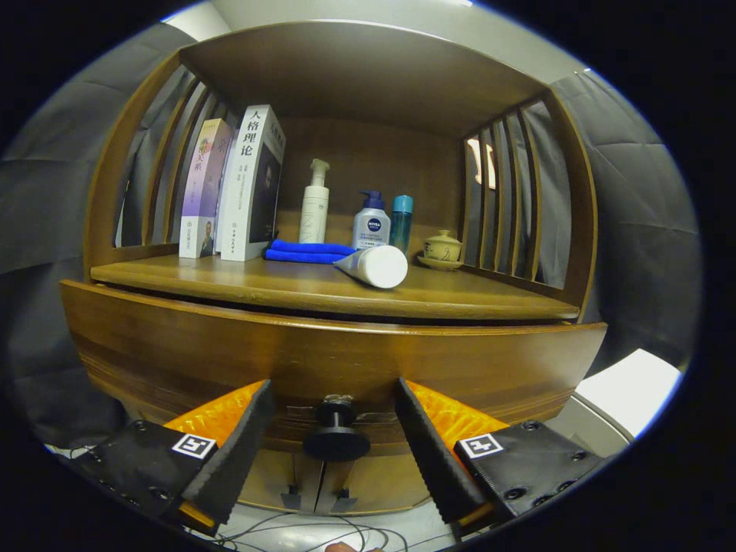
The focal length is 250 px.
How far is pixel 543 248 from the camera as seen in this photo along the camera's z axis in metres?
0.829

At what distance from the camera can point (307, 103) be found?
38.6cm

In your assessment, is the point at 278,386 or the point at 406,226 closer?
the point at 278,386

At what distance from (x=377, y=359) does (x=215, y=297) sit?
12.1cm

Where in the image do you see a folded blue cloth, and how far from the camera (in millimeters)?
[307,249], 342 millimeters

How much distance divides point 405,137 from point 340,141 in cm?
14.9

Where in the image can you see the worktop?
[318,287]

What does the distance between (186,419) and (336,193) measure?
0.501 meters

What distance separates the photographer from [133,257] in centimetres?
20.3

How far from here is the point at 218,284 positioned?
15.8 cm

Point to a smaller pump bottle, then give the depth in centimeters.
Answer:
(371, 222), 39.9 centimeters

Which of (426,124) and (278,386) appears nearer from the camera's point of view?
(278,386)

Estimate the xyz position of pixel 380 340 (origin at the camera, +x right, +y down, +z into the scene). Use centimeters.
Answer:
(0.7, 4.0, 13.3)

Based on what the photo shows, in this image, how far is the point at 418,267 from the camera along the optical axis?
1.581ft

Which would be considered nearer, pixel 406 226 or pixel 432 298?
pixel 432 298

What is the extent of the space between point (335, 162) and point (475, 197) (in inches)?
12.18

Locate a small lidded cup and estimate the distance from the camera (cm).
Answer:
(442, 248), 43.8 cm

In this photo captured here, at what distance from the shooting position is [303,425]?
5.28 inches

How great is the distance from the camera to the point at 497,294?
24.3 centimetres

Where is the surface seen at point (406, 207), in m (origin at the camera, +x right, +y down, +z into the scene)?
(0.069, -0.136, 0.418)

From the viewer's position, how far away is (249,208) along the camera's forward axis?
0.947 ft

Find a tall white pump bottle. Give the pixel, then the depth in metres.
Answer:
(314, 207), 0.394 metres

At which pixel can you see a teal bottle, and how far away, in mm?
(402, 221), 423 mm
